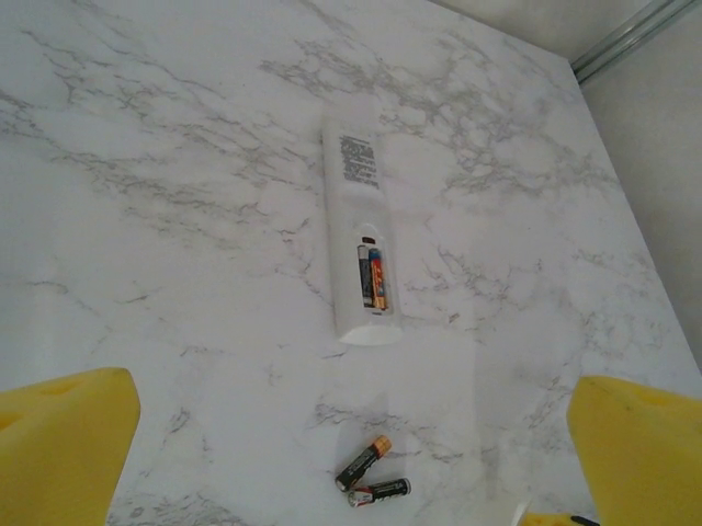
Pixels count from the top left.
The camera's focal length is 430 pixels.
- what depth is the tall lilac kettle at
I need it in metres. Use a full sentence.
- I can't spot any tall lilac kettle.
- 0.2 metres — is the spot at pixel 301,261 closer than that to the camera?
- nope
